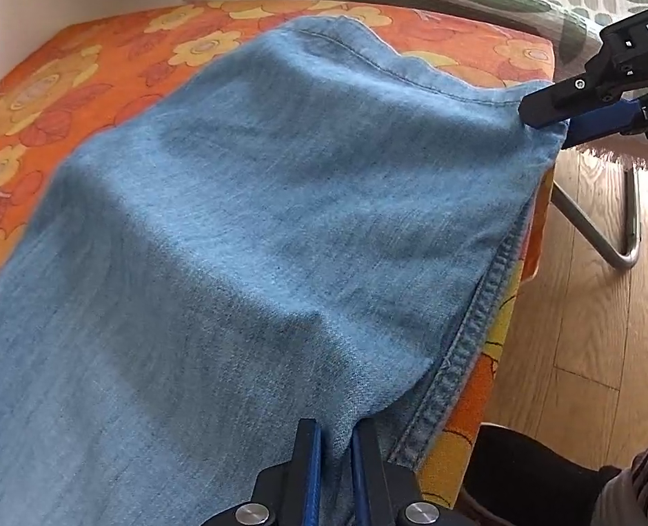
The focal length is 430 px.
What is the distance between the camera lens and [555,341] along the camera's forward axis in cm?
51.3

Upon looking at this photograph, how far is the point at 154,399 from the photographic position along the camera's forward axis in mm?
143

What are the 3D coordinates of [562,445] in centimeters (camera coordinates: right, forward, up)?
(30.3, 43.6, -22.1)

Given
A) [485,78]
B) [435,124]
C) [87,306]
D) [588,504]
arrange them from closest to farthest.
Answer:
[87,306] → [435,124] → [485,78] → [588,504]

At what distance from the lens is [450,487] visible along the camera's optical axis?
121 mm

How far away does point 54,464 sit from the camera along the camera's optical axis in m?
0.132

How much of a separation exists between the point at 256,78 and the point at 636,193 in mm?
729

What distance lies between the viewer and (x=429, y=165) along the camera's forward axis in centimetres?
19.6

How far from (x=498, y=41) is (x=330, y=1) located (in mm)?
165

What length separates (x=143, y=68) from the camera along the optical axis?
0.320 m

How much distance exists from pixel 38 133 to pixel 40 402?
0.847 feet

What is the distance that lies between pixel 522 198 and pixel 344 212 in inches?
3.04

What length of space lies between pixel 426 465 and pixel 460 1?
15.46 inches

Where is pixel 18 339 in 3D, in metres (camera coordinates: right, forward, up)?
(-0.146, 0.161, -0.031)

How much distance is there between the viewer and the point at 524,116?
188mm

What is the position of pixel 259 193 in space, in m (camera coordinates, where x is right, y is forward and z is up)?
(-0.030, 0.198, 0.034)

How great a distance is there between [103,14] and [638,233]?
3.133 feet

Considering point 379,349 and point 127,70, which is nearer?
point 379,349

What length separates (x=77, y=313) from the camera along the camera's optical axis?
0.548ft

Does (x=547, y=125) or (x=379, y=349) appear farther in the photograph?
(x=547, y=125)

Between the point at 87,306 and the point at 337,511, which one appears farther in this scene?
the point at 87,306

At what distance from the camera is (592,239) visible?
0.511 metres

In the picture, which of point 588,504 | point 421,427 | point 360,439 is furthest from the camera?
point 588,504
